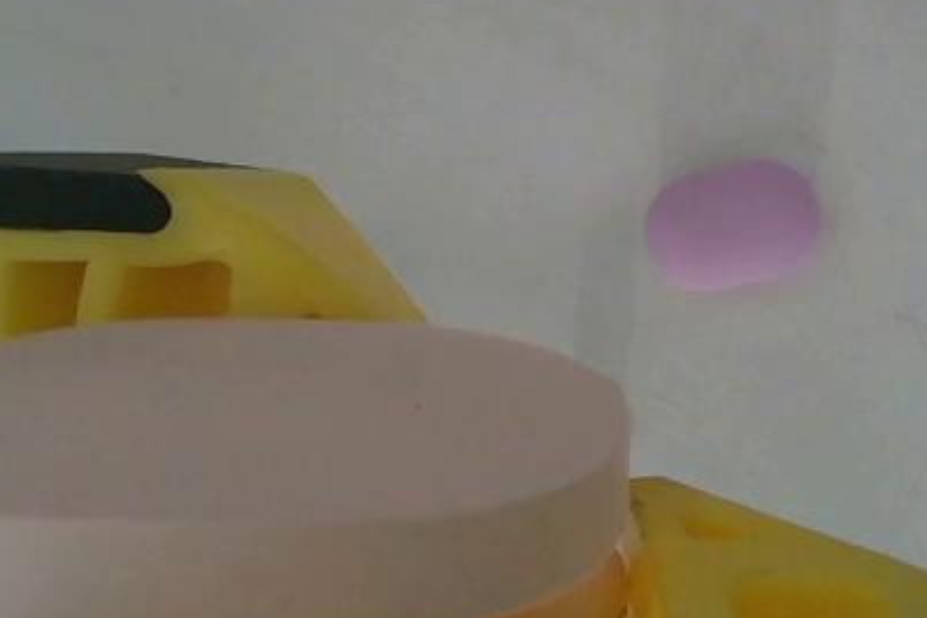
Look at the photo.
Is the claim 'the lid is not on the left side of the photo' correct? no
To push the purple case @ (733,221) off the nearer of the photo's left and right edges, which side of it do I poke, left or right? left
